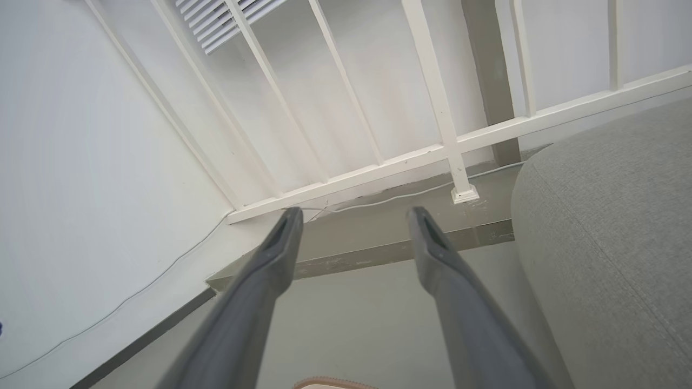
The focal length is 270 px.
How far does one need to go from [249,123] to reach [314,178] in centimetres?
33.0

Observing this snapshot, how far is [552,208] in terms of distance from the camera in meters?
0.319

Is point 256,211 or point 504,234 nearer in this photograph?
point 504,234

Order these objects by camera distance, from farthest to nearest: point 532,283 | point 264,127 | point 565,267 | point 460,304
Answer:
point 264,127 → point 532,283 → point 565,267 → point 460,304

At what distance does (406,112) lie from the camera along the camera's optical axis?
91.7 cm

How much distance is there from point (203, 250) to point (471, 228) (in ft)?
3.037

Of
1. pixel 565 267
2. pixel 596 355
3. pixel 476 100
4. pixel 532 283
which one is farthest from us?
pixel 476 100

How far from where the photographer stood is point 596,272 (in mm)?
237

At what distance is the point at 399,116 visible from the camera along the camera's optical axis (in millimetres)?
927

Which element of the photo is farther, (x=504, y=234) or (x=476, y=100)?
(x=476, y=100)

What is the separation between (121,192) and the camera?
83.4 cm

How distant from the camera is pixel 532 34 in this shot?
692 mm

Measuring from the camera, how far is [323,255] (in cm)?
84.2

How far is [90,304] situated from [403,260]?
103.8 cm

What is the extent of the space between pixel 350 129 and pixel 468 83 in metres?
0.418

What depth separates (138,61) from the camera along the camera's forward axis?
2.555 ft

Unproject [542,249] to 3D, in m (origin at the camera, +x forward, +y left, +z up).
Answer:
(0.331, -0.249, -0.069)

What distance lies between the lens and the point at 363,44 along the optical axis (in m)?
0.836

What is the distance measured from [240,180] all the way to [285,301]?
47.8 centimetres

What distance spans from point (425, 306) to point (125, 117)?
1019 mm

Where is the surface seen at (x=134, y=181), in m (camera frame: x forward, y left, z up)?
(0.847, 0.688, 0.044)

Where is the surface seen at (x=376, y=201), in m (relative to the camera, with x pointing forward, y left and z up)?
(0.981, -0.113, -0.025)

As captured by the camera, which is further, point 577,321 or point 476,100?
point 476,100
